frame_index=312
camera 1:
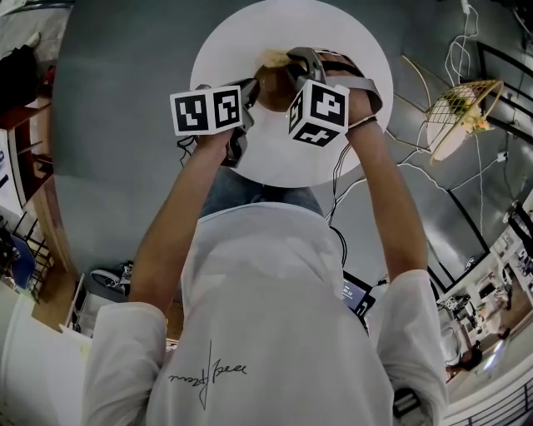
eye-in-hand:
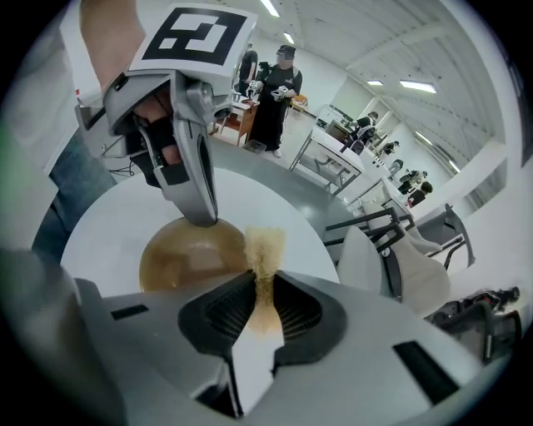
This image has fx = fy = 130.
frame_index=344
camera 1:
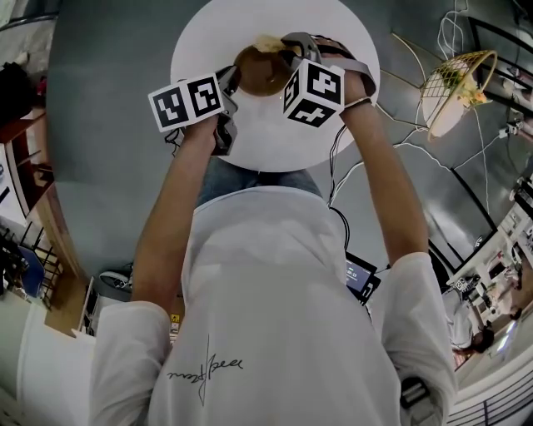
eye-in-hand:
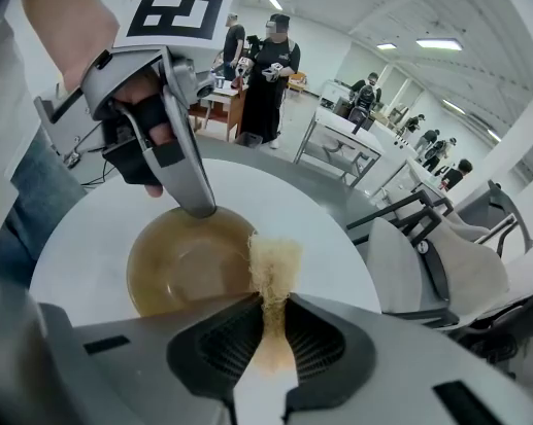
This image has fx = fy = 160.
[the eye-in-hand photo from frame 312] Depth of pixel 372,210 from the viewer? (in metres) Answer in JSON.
{"estimate_m": 0.79}
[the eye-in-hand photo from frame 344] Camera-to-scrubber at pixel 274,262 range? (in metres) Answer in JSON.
{"estimate_m": 0.10}
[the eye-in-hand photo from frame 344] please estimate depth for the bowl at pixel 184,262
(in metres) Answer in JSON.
{"estimate_m": 0.15}
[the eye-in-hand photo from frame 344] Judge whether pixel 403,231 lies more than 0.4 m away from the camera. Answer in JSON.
{"estimate": true}
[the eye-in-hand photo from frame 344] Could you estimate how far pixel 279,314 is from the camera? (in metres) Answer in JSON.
{"estimate_m": 0.09}
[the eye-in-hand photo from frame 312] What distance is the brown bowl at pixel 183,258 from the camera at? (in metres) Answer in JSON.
{"estimate_m": 0.11}
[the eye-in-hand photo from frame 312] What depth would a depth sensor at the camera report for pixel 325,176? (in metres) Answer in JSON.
{"estimate_m": 1.43}
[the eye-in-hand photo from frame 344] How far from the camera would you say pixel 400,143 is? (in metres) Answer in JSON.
{"estimate_m": 2.79}
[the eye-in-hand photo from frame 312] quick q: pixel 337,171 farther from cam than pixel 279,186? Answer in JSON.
{"estimate": true}
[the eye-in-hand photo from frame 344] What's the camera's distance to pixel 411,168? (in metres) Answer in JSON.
{"estimate_m": 1.34}
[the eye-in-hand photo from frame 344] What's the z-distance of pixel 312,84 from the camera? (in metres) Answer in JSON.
{"estimate_m": 3.99}
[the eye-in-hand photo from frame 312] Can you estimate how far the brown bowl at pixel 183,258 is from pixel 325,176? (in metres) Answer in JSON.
{"estimate_m": 1.61}
